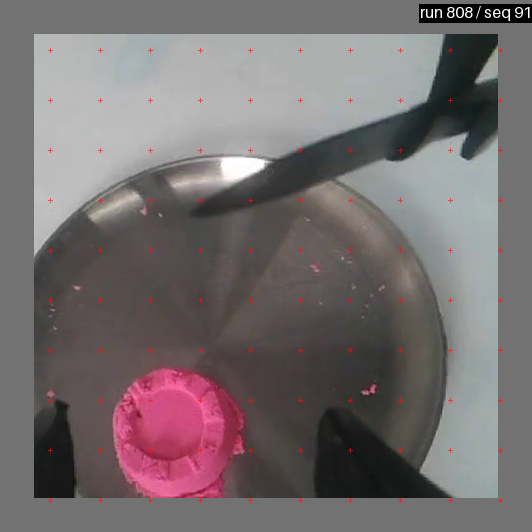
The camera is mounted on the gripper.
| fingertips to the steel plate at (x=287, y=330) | 9.7 inches |
